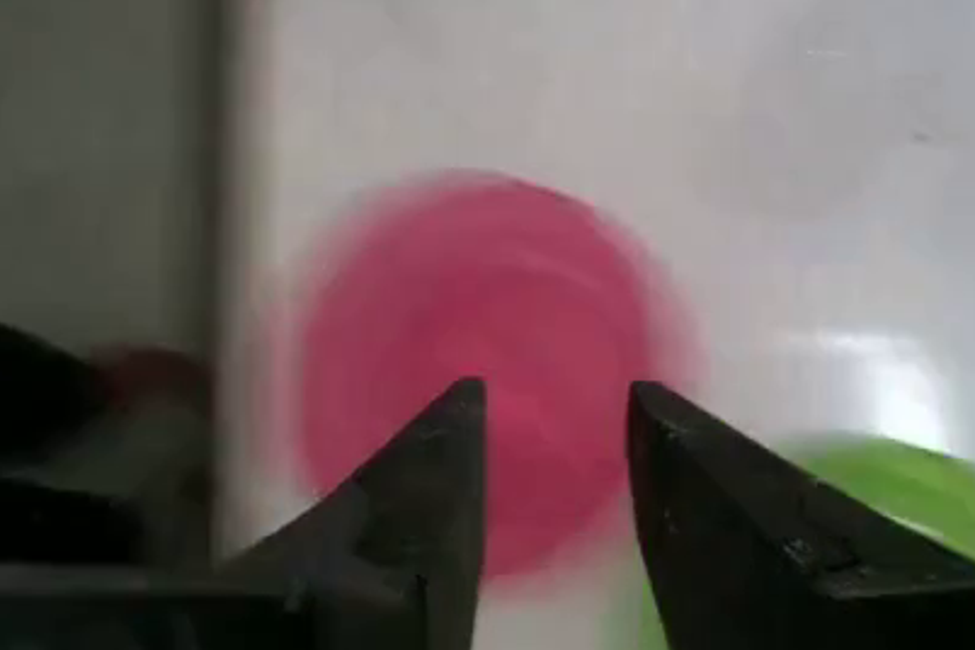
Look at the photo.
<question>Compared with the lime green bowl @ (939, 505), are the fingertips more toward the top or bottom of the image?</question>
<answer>Top.</answer>
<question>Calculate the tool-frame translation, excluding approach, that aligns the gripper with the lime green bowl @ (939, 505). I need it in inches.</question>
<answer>Right: 4.7 in, down: 3.3 in.</answer>
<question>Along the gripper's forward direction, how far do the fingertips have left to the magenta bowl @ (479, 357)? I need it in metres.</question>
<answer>0.146 m.</answer>
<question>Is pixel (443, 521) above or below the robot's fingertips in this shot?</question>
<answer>Below.</answer>
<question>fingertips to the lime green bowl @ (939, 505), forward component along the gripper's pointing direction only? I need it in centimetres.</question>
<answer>9.2 cm.</answer>
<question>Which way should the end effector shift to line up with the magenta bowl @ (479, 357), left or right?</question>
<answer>Left.</answer>
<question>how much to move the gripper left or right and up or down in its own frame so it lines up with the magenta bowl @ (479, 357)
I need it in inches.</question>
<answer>Left: 0.5 in, down: 2.5 in.</answer>
